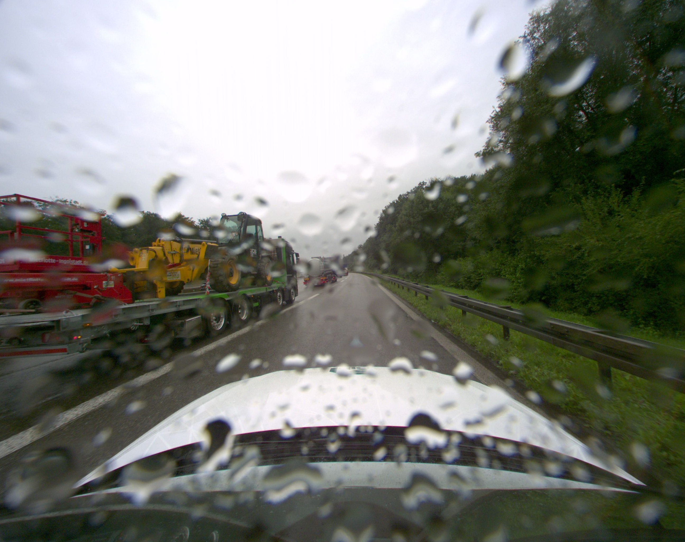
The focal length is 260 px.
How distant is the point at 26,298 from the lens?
410 cm

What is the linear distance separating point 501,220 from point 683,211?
8597 millimetres

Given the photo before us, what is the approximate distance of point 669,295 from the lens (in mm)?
6447

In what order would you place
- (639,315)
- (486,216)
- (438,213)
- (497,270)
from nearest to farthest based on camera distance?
1. (639,315)
2. (497,270)
3. (486,216)
4. (438,213)

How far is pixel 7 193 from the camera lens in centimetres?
394

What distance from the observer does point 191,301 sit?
18.0ft

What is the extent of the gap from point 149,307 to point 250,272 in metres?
4.44

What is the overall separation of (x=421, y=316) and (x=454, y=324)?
2.52 metres

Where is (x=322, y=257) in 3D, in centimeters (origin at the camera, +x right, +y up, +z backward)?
(-310, 144, -3150)

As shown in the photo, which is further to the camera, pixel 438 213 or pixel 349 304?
pixel 438 213

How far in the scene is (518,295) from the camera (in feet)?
40.0

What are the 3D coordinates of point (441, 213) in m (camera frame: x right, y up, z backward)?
(10.04, 5.87, -27.28)

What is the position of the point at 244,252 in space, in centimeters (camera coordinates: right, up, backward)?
(-328, 54, -816)

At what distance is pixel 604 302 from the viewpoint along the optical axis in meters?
8.47

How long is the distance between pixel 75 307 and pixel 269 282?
5.78 m

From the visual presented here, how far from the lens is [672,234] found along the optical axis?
5.43 meters

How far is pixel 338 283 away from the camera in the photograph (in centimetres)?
3030

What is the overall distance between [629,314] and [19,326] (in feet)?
43.0

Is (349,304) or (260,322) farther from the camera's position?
(349,304)

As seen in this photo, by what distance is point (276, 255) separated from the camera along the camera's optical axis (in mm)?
11940

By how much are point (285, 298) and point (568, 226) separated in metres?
10.7

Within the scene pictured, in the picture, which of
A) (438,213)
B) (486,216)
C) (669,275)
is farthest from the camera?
(438,213)

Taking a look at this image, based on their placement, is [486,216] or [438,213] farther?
[438,213]
